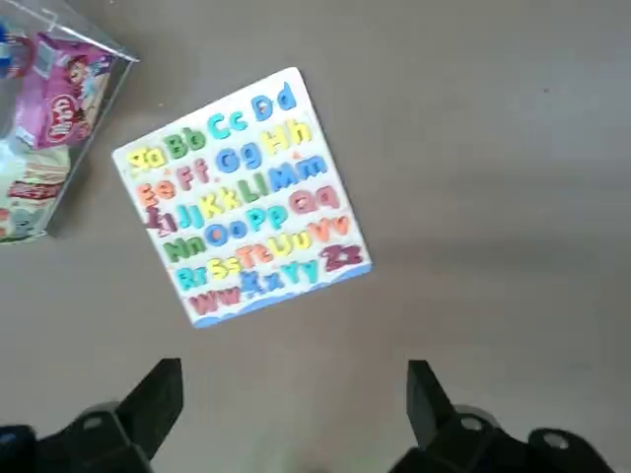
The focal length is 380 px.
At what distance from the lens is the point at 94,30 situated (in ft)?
1.59

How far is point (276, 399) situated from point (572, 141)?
1.896 ft

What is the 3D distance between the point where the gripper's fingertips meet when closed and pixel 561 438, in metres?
0.09

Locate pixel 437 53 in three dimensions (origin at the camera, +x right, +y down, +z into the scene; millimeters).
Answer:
(152, -239, 481)

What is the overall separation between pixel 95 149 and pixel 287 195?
0.29m

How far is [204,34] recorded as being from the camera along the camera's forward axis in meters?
0.50

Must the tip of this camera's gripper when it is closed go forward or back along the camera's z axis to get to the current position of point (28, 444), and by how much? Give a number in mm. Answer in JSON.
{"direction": "back", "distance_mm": 63}

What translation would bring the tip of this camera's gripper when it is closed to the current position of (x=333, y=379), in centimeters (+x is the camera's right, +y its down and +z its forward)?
(3.5, 17.2, 46.0)

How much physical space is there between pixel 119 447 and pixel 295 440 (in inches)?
25.38

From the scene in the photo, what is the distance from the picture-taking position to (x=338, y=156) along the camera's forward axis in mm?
525

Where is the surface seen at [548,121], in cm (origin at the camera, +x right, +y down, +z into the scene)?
(29.8, -15.5, 48.8)

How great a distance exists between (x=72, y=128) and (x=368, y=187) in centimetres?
39.4

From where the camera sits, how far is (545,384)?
1.908 ft

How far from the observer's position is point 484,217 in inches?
20.75

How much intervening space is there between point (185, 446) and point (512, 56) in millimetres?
793

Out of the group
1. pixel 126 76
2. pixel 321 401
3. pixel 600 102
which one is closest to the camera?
pixel 600 102

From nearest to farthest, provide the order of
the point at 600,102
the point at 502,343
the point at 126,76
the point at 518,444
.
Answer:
the point at 518,444, the point at 600,102, the point at 126,76, the point at 502,343

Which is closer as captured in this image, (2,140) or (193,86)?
(2,140)

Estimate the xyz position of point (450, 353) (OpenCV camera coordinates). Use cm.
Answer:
(20.4, 17.1, 58.5)

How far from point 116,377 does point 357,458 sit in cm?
43.7

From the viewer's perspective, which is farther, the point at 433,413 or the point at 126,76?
the point at 126,76

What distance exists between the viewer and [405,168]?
0.52 metres

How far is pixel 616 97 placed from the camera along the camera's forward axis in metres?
0.47

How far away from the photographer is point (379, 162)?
52.2 centimetres

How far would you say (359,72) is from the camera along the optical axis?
496 mm

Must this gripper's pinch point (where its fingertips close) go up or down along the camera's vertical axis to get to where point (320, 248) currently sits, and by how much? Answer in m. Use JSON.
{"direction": "up", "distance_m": 0.041}
